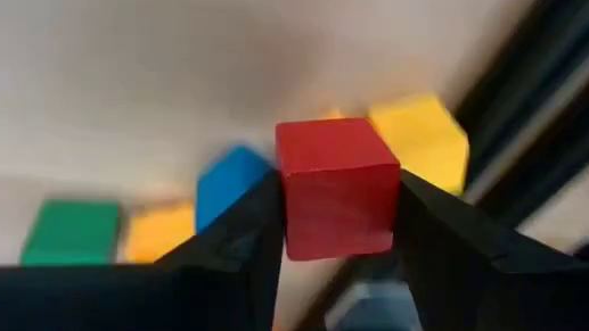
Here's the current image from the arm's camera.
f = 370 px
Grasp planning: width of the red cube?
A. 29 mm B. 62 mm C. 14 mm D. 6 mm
A. 29 mm
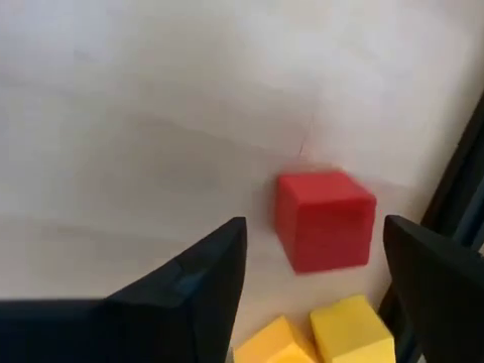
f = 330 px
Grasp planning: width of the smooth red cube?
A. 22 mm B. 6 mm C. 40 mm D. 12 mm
C. 40 mm
